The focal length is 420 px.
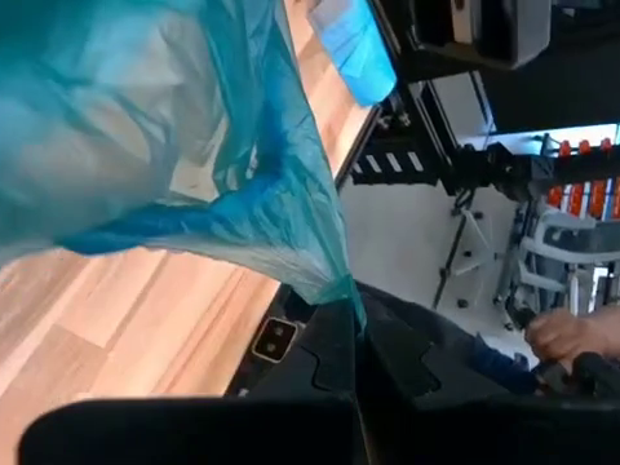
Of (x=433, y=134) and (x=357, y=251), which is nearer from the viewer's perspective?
(x=433, y=134)

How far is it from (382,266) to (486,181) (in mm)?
1346

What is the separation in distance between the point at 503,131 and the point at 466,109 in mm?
436

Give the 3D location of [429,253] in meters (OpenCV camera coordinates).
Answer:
(0.698, 0.126, 2.435)

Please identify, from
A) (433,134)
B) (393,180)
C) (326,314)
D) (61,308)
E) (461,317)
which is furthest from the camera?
(461,317)

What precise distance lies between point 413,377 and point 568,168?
729 mm

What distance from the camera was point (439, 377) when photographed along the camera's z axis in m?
0.061

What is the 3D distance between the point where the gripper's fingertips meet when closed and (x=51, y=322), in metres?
0.282

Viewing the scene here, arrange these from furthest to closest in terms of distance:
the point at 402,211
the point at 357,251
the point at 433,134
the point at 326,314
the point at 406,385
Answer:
1. the point at 402,211
2. the point at 357,251
3. the point at 433,134
4. the point at 326,314
5. the point at 406,385

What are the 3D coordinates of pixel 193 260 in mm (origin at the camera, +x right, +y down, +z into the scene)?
(-109, 26, 390)

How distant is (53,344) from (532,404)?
0.347 meters

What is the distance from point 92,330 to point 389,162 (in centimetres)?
58.5

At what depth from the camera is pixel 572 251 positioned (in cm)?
218.3

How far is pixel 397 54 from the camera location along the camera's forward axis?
60.6 centimetres

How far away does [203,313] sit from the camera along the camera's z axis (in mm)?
403

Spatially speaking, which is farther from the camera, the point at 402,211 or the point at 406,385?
the point at 402,211

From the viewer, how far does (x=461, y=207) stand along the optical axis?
9.004 ft

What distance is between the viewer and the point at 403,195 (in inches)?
85.47

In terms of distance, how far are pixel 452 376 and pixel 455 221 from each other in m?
2.786

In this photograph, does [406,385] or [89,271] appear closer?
[406,385]

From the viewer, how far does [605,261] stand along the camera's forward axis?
2111mm

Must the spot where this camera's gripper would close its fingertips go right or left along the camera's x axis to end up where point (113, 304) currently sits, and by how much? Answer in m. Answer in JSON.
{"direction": "left", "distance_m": 0.170}

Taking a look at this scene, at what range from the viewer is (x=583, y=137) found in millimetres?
2846

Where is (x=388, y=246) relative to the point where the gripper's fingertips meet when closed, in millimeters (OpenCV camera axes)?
(376, 48, 1964)

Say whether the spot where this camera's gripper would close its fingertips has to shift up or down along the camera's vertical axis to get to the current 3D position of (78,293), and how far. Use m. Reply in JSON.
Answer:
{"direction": "down", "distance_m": 0.026}

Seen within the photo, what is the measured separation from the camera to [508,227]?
336.1 cm

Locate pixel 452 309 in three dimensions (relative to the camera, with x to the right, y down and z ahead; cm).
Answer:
(91.4, 49.3, 266.0)
